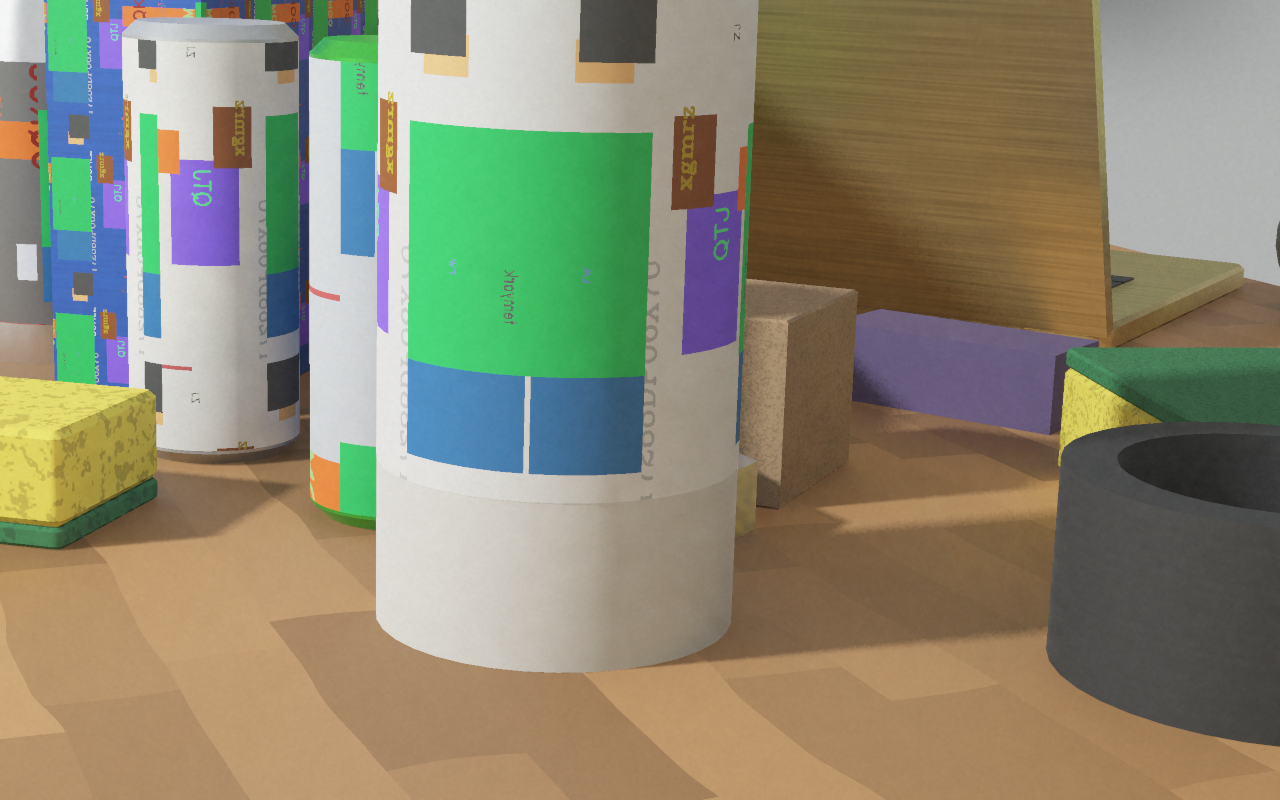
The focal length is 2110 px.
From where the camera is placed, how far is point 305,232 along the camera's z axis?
30.45 inches

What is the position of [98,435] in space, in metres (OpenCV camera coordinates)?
(-0.147, 0.010, 0.573)

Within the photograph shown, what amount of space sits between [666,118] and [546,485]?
0.09 metres

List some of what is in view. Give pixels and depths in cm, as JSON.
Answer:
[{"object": "block", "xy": [962, 369], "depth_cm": 74.2}]

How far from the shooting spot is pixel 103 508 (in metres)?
0.58

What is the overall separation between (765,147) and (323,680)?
48.1cm

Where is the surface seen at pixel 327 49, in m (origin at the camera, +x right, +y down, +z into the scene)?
(-0.084, -0.094, 0.565)

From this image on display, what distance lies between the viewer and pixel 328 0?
2.548 ft

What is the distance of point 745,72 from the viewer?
0.48 metres

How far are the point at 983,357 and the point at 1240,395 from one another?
0.460 ft

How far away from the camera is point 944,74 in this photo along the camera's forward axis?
2.760 feet

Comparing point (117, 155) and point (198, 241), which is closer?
point (198, 241)

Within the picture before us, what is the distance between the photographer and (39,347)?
0.79 m

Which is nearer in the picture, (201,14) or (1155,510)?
(1155,510)

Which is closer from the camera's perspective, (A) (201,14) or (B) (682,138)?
(B) (682,138)

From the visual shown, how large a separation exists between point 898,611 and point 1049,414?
213 mm

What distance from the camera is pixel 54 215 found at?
70.0 cm

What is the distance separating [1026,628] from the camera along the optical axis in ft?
1.71
